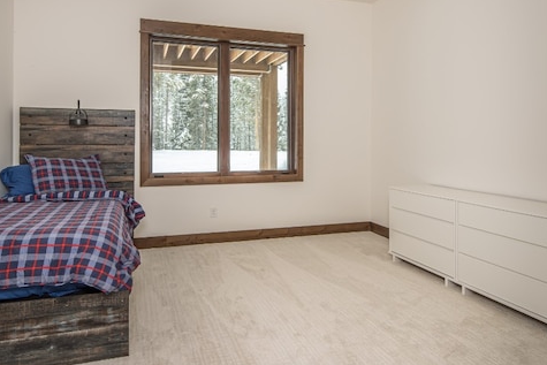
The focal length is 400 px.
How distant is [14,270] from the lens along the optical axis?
5.75 feet

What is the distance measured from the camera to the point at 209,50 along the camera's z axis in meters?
4.22

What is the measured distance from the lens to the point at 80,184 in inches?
130

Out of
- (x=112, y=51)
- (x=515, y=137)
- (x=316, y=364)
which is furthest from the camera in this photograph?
(x=112, y=51)

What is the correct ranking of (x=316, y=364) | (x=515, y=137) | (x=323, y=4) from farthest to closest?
(x=323, y=4), (x=515, y=137), (x=316, y=364)

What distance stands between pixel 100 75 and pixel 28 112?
726mm

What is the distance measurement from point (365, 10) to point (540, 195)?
2.94 meters

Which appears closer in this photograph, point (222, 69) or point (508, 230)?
point (508, 230)

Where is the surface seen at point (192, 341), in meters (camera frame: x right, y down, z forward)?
(-0.43, 0.84, 2.12)

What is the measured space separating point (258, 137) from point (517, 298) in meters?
2.83

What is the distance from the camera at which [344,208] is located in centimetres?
483

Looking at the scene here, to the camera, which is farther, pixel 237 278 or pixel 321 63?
pixel 321 63

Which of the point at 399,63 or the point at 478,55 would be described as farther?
the point at 399,63

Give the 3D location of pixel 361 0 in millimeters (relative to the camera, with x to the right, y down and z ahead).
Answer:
(1002, -2096, 4688)

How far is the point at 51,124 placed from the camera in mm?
3584

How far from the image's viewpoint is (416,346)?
213 centimetres

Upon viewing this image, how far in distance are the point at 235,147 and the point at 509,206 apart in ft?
8.67

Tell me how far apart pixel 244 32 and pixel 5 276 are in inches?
130

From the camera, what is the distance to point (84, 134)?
3.66 m

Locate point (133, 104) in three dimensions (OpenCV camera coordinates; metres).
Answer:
(-1.39, -0.77, 3.91)

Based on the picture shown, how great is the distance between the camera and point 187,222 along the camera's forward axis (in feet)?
13.6

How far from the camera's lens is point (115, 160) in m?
3.76

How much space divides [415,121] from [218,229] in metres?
2.30
